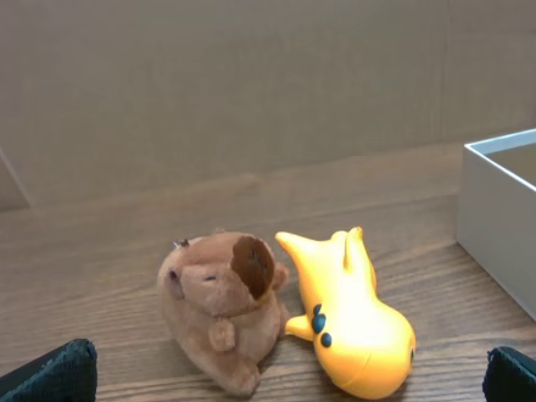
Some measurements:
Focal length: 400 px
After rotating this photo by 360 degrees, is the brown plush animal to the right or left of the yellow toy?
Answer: Left.
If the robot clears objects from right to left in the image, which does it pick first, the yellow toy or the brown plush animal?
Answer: The yellow toy.
